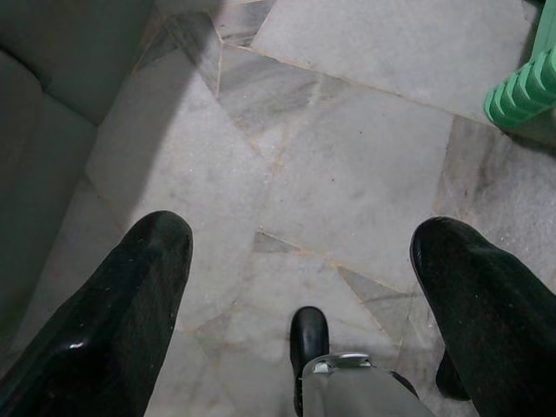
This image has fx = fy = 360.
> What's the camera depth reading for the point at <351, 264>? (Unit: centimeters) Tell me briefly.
Depth: 66.7 centimeters.
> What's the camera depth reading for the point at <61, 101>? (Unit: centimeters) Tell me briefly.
Depth: 50.9 centimeters.
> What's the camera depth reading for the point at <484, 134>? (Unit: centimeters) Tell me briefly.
Depth: 69.5 centimeters.
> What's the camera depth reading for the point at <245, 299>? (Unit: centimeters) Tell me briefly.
Depth: 66.0 centimeters.
